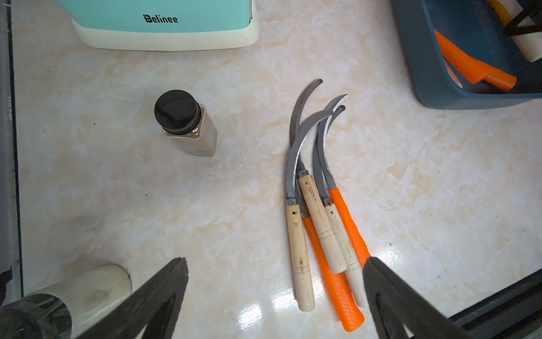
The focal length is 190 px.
**Tallying items from right to left across the image, does the spice bottle near (183, 118) get tallied before the pale handle near (298, 245)?**
no

**Moving from the spice bottle near (183, 118) to the pale handle near (298, 245), does the horizontal pixel coordinate increase?**
yes

**Treated as a south-up map, would the spice bottle near (183, 118) lie to the north of the pale handle near (298, 245)?**
no

